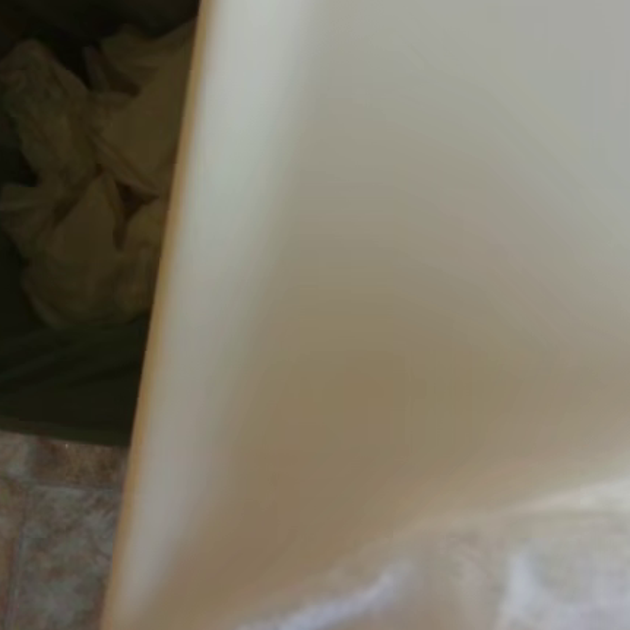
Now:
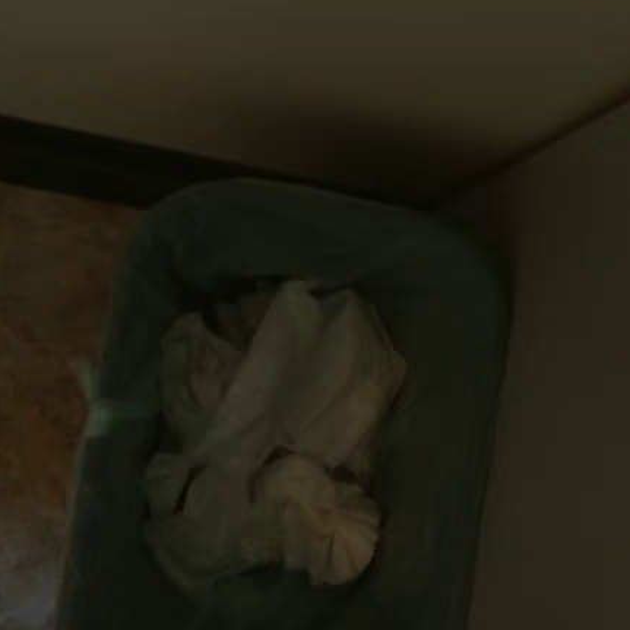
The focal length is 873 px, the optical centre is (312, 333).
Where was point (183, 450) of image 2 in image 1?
[40, 188]
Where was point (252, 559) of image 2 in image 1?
[128, 308]
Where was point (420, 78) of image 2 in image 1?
out of view
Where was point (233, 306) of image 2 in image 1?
[96, 48]
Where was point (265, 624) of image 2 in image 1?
[111, 349]
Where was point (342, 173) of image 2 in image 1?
out of view
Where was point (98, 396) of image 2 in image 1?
out of view
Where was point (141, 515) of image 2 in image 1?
[4, 253]
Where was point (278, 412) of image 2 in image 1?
[130, 148]
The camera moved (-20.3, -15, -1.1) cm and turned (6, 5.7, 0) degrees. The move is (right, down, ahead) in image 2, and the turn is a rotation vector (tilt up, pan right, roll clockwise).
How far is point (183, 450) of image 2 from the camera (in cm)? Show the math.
In image 1: (40, 188)
Lens distortion: small
Without the rotation = (40, 188) rotated by (-6, -5.7, 0) degrees = (-55, 277)
Shift in x = -55 - 183 = -238 px
Pixels from centre = -55 - 312 = -367 px
Depth = (focal length * move right - pixels from centre * move ahead) / shift = (873 * (-20.3) - (-367) * (-1.1)) / (-238) = (-17721.9 - 403.7) / (-238) = -18125.6 / (-238) = 76.2 cm
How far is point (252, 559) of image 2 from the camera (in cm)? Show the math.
In image 1: (128, 308)
Lens distortion: small
Without the rotation = (128, 308) rotated by (-6, -5.7, 0) degrees = (34, 400)
Shift in x = 34 - 252 = -218 px
Pixels from centre = 34 - 312 = -278 px
Depth = (focal length * move right - pixels from centre * move ahead) / shift = (873 * (-20.3) - (-278) * (-1.1)) / (-218) = (-17721.9 - 305.8) / (-218) = -18027.7 / (-218) = 82.7 cm
